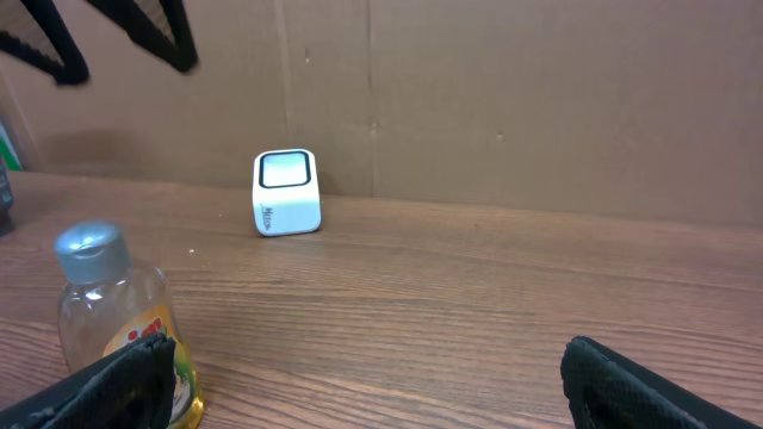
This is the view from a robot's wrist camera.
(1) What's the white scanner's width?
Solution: 8.6 cm
